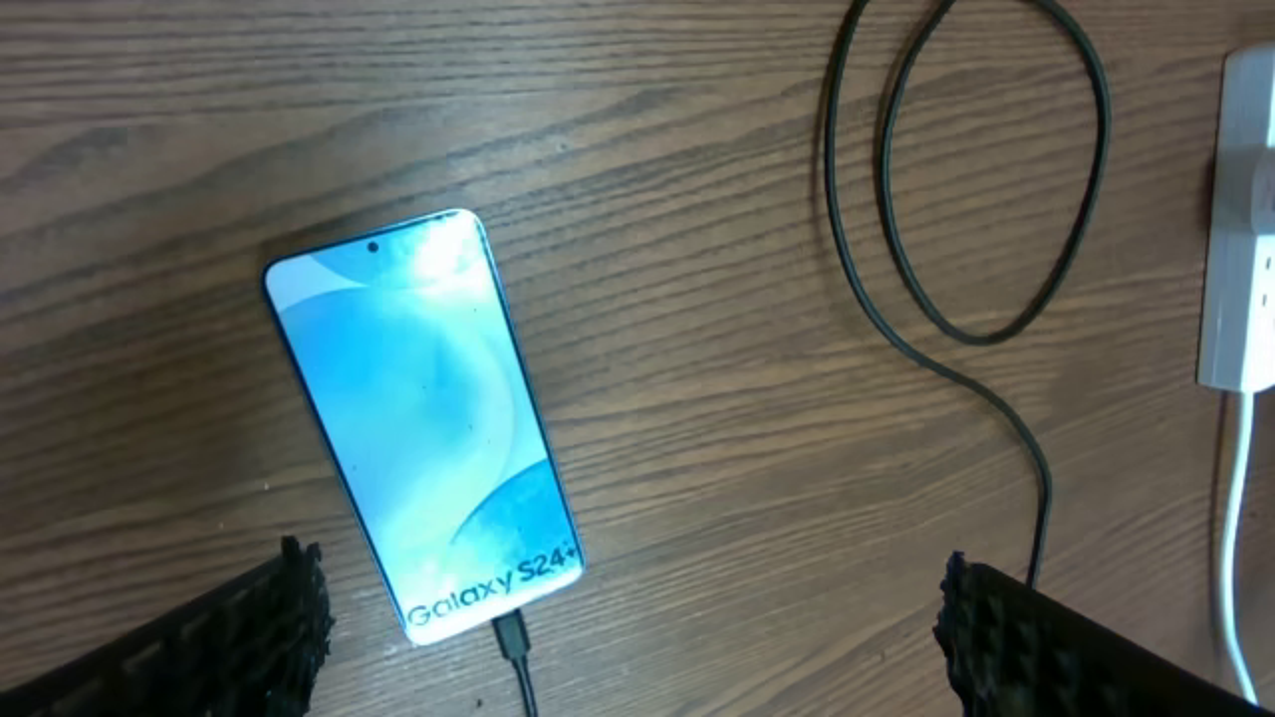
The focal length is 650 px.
Sweeping your eyes across this photo in one direction, from which side, left or right, should you start so that the socket is seen before the phone?
right
A time-of-flight sensor at the camera times light round trips. Which gives the shorter round trip: the socket or the phone?
the phone
If a robot asked for the leftmost of the phone and the socket picked the phone, did it make a mistake?
no
A robot must accept the correct claim about distance to the camera. Which does it accept: the socket is nearer or the phone is nearer?
the phone is nearer
